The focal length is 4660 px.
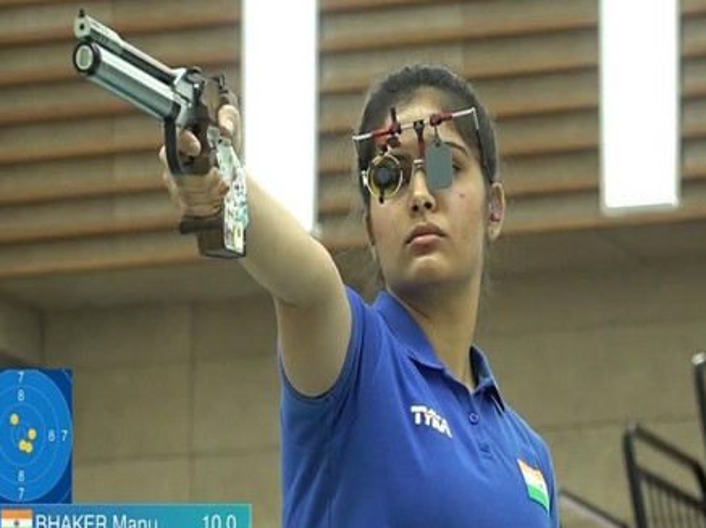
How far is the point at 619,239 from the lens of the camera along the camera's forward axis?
15.3 meters

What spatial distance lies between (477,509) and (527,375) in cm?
1137

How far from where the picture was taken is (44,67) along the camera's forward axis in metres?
9.47

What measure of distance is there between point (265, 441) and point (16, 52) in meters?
7.20

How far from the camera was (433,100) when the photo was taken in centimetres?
451

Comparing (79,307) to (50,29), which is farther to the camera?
(50,29)

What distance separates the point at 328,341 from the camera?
4.14 m

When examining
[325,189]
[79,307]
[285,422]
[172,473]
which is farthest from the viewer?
[172,473]

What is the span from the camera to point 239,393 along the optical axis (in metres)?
14.8

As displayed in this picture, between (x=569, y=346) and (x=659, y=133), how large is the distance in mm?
1257

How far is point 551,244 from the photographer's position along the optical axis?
1516 cm

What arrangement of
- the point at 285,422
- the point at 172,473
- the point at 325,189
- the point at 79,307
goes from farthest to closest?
the point at 172,473, the point at 325,189, the point at 79,307, the point at 285,422

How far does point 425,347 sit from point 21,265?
3770 millimetres

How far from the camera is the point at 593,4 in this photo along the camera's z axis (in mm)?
15059

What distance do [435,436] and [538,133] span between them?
418 inches

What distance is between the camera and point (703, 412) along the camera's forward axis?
12729 mm

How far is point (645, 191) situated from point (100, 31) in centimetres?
1249

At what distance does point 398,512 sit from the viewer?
4127 millimetres

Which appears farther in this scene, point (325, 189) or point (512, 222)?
point (512, 222)

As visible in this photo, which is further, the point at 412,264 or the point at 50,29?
the point at 50,29

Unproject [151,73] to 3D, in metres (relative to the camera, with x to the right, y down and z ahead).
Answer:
(-0.15, -0.14, 3.44)

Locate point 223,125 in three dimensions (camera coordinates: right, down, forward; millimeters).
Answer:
(-100, -107, 3600)

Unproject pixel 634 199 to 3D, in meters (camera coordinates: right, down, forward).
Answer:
(0.94, -0.22, 15.58)
